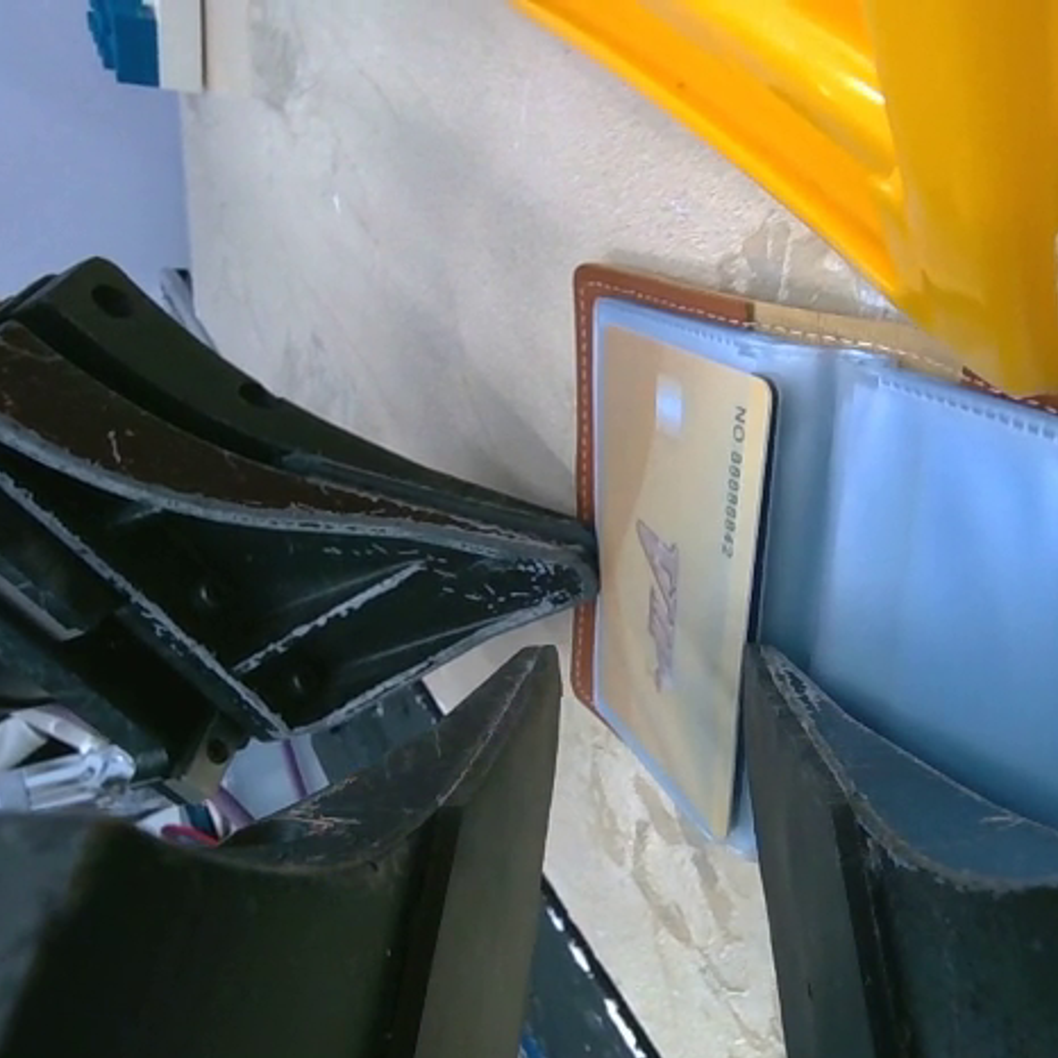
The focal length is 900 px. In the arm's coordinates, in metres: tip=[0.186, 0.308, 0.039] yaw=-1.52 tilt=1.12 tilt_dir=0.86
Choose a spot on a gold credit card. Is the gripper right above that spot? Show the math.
Gold credit card: pixel (684, 421)
Spot straight below the gripper: (704, 653)
Offset right in the picture ≈ -0.004 m
Offset up in the picture ≈ 0.040 m
Picture right, in the arm's axes = (cos(yaw), sin(yaw)) = (cos(-1.52), sin(-1.52)) = (0.051, -0.999)
Picture up, in the arm's axes = (-sin(yaw), cos(yaw)) = (0.999, 0.051)
Move = offset right × picture right + offset up × picture up = -0.004 × (0.051, -0.999) + 0.040 × (0.999, 0.051) = (0.040, 0.006) m
Target = tip + move = (0.186, 0.308) + (0.040, 0.006) = (0.226, 0.314) m
Distance to move = √(0.040² + 0.006²) = 0.040 m
Lined up (within 0.02 m)? 0.040 ≥ 0.02, so no
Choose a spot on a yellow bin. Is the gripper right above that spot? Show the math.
Yellow bin: pixel (936, 135)
Spot straight below the gripper: (704, 653)
Offset right in the picture ≈ 0.079 m
Offset up in the picture ≈ 0.063 m
Picture right, in the arm's axes = (cos(yaw), sin(yaw)) = (cos(-1.52), sin(-1.52)) = (0.051, -0.999)
Picture up, in the arm's axes = (-sin(yaw), cos(yaw)) = (0.999, 0.051)
Move = offset right × picture right + offset up × picture up = 0.079 × (0.051, -0.999) + 0.063 × (0.999, 0.051) = (0.067, -0.076) m
Target = tip + move = (0.186, 0.308) + (0.067, -0.076) = (0.253, 0.232) m
Distance to move = √(0.067² + (-0.076)²) = 0.101 m
Lined up (within 0.02 m)? 0.101 ≥ 0.02, so no
